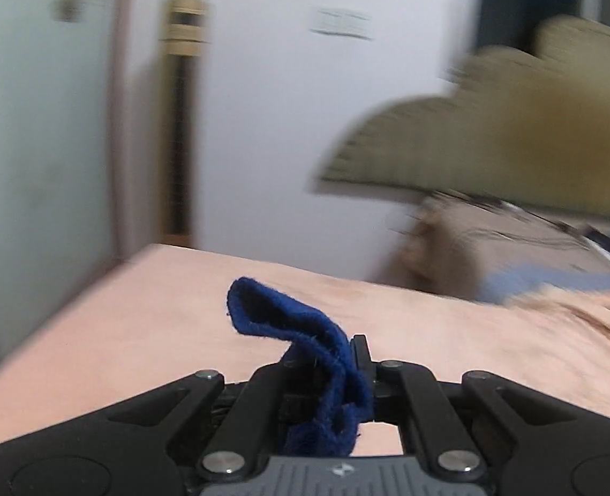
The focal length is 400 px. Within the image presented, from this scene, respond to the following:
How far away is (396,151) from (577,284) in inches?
28.45

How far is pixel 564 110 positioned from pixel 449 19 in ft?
1.740

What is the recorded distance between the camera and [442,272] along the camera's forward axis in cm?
108.9

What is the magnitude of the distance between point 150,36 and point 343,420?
1.430 metres

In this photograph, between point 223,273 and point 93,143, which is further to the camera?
point 93,143

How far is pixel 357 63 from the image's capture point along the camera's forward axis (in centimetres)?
120.1

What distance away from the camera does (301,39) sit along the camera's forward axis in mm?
1176

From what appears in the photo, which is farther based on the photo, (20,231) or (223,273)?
(20,231)

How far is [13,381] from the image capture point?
0.348 m

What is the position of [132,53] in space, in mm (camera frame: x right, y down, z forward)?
(-617, -670, 1190)

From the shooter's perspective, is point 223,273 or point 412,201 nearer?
point 223,273

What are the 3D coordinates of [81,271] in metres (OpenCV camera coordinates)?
(-0.744, 0.076, 1.184)

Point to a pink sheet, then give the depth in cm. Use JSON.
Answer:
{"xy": [481, 336], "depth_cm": 52.6}

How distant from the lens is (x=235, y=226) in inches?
56.59

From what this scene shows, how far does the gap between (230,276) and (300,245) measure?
83.9cm

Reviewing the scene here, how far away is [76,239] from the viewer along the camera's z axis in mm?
1134

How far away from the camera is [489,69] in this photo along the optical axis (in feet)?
3.737

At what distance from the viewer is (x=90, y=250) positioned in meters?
1.231
